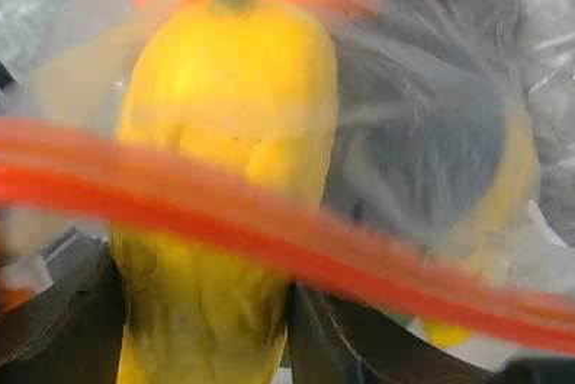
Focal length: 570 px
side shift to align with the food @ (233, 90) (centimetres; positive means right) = 0.7
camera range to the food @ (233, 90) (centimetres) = 9.6
